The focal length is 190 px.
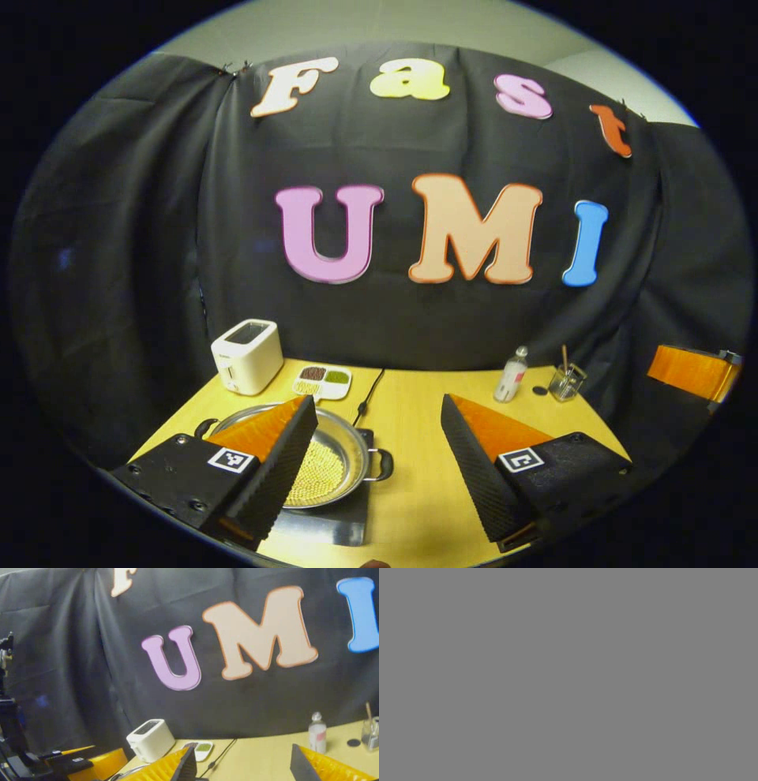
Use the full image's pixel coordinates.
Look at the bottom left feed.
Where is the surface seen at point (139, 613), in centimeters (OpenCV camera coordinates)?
(-26.1, -33.3, 85.7)

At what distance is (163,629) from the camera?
81.5 cm

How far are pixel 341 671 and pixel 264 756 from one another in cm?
48.4

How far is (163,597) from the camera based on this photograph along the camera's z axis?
77.0cm

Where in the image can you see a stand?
[6,719]

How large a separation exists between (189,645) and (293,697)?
1.600 ft

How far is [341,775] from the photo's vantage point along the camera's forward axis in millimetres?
70

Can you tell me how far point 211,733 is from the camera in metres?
0.872

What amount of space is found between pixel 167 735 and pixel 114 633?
0.687m

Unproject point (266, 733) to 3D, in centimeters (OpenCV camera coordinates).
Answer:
(32.7, 30.5, 74.1)

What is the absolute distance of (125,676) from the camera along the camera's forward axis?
102.5cm

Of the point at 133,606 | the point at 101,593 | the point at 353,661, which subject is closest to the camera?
the point at 353,661

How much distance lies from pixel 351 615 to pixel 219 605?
503mm

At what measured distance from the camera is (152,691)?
96.0 centimetres

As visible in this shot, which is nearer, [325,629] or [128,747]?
[325,629]

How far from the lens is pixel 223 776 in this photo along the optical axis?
1.912 feet

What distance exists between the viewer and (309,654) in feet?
1.832

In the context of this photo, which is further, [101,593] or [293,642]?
[101,593]
